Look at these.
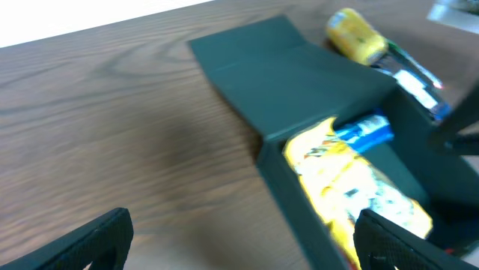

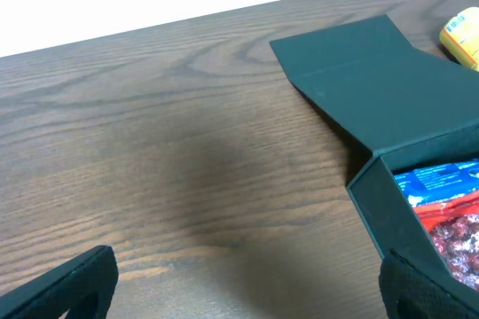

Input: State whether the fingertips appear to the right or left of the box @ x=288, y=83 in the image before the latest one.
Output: left
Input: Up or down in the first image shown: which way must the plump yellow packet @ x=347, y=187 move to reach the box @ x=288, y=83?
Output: up
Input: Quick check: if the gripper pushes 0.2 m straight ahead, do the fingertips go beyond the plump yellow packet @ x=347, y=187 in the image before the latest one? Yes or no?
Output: Yes.
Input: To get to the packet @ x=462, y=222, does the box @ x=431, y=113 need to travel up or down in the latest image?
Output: down
